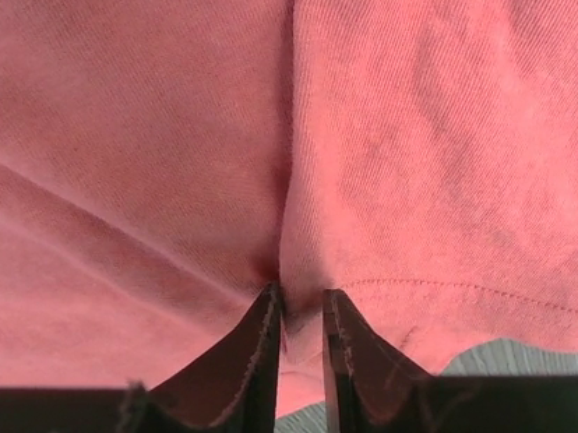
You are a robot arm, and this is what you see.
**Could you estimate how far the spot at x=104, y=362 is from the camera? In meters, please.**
0.182 meters.

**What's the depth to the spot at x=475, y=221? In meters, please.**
0.141 meters.

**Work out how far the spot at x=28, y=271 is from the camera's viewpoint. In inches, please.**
5.9 inches.

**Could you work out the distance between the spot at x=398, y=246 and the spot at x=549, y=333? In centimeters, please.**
5.9 centimeters.

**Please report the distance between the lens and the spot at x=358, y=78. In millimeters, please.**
116 millimeters.

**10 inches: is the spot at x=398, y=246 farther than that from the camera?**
No.

